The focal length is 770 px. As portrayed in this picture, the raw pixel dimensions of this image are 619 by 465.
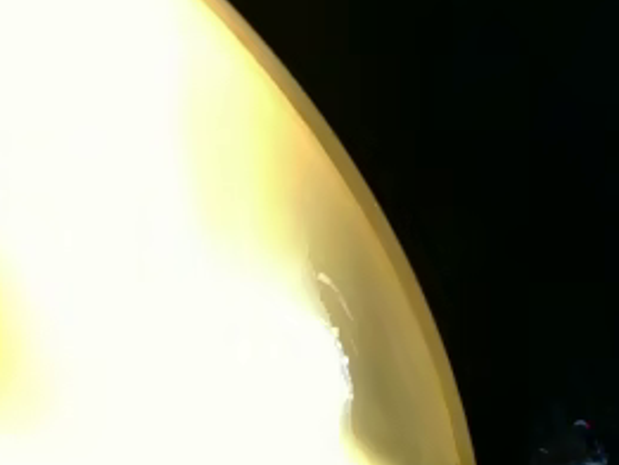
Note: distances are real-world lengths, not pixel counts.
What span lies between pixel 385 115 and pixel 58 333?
1.99 inches

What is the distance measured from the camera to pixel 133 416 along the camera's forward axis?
0.341 feet

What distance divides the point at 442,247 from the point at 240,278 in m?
0.024

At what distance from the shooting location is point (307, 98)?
89 mm

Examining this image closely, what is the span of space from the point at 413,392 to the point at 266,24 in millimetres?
46

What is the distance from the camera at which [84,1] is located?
0.093 m

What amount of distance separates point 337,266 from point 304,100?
0.76 inches

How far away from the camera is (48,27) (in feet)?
0.313

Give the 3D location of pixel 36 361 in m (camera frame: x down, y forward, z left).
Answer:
(0.017, 0.107, 0.034)

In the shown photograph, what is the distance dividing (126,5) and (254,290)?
35 millimetres

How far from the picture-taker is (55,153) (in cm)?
9.9

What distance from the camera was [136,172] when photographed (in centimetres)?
9.6

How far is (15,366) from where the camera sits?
0.108 metres

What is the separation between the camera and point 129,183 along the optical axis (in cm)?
9.7

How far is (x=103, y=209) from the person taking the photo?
9.9 cm

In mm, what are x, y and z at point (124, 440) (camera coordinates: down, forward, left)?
(27, 105, 23)

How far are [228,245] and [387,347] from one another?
0.074 feet

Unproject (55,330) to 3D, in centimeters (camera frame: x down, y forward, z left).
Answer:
(1.3, 10.5, 3.2)
